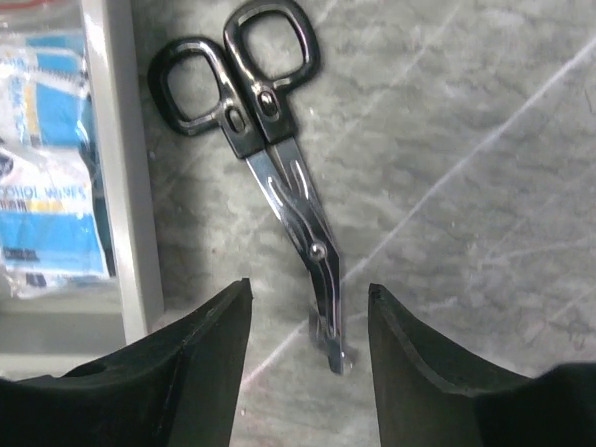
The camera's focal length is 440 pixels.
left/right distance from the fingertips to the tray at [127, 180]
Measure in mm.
58 mm left
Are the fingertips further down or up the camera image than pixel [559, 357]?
up
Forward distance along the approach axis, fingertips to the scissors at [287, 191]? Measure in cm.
4.1 cm
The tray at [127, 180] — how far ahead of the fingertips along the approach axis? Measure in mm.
23 mm
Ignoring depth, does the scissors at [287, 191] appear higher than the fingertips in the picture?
yes
